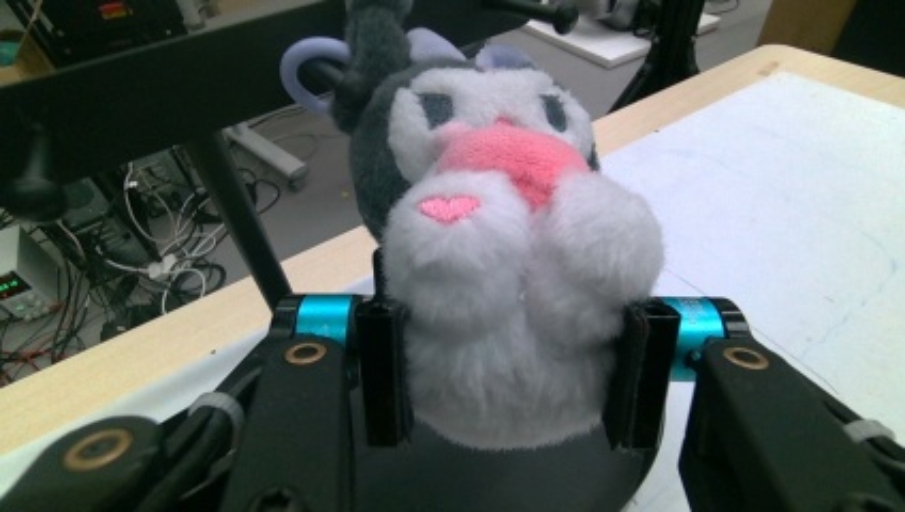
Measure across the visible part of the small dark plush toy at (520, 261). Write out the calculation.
Actual size ≈ 7.7 cm
Opposite edges: (465, 59), (568, 435)
Apparent size = √((568 - 465)² + (435 - 59)²) = 390 px
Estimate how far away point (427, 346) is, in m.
0.08
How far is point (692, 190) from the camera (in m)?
0.36
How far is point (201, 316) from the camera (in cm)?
32.9
